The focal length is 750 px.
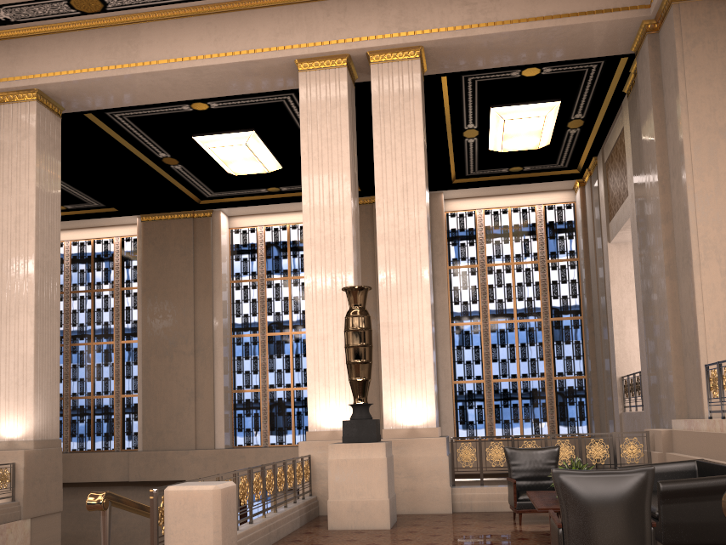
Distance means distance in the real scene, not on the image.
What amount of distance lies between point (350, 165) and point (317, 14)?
7.19 ft

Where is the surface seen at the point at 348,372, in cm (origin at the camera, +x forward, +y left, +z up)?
(872, 16, -118)

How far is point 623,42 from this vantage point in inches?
429

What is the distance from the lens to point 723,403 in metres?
7.97

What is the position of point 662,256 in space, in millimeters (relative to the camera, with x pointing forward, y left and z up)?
(9806, -3878, 201)

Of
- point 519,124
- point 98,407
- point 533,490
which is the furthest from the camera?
point 98,407

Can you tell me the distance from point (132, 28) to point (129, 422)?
33.2 feet

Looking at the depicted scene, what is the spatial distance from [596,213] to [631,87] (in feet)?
13.1

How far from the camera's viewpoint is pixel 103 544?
4.79m

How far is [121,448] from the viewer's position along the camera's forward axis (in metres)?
18.0

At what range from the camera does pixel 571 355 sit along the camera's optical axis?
16802mm

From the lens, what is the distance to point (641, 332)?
1192 centimetres

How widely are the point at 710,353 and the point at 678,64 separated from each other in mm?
3551

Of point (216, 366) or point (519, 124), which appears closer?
point (519, 124)

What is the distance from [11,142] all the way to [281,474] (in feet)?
22.8

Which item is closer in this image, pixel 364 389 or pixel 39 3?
pixel 364 389

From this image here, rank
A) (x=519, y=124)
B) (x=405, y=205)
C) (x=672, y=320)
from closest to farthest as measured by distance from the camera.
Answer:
(x=672, y=320) < (x=405, y=205) < (x=519, y=124)

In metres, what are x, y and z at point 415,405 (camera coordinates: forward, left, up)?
(9.85, -0.70, -1.76)

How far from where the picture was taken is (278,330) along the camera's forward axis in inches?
706

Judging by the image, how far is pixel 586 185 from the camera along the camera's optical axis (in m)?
16.7

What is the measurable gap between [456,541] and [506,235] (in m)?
11.3

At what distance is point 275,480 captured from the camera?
787cm

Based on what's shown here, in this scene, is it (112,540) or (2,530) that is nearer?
(2,530)
